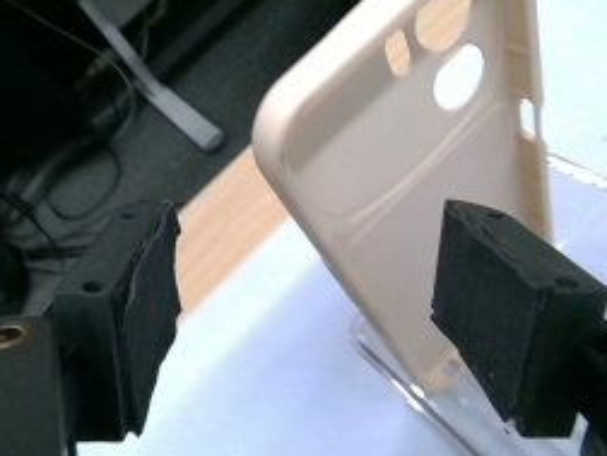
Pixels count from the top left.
- The case near 391,158 and the surface at 237,346: distance (cm)?
= 18
- What's the camera depth reading for the surface at 557,302 (cm)?
= 7
- How far away from the viewer does the case near 391,158 sit (cm)?
= 15
